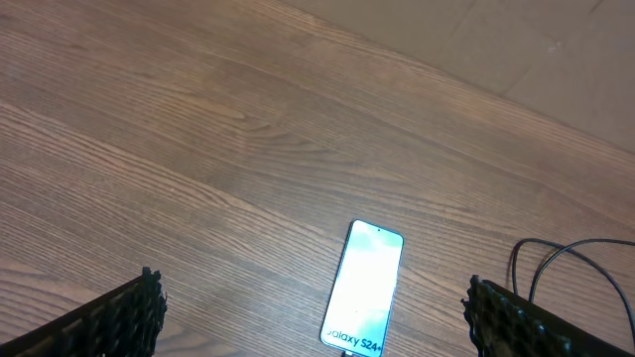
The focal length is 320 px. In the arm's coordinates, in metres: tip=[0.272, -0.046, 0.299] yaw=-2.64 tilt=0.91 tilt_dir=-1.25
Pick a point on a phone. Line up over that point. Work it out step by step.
Phone: at (360, 303)
Going straight down, the gripper lands at: (255, 318)
Error right in the image ≈ 0.126 m
Error up in the image ≈ 0.019 m
Image right, in the arm's axes = (cos(yaw), sin(yaw)) = (cos(-2.64), sin(-2.64)) = (-0.877, -0.481)
Image up, in the arm's axes = (-sin(yaw), cos(yaw)) = (0.481, -0.877)
Move = error right × image right + error up × image up = 0.126 × (-0.877, -0.481) + 0.019 × (0.481, -0.877) = (-0.101, -0.077) m
Goal = tip + move = (0.272, -0.046) + (-0.101, -0.077) = (0.171, -0.123) m
Length of the move = √((-0.101)² + (-0.077)²) = 0.127 m
Lined up already (within 0.02 m)? 0.127 ≥ 0.02, so no
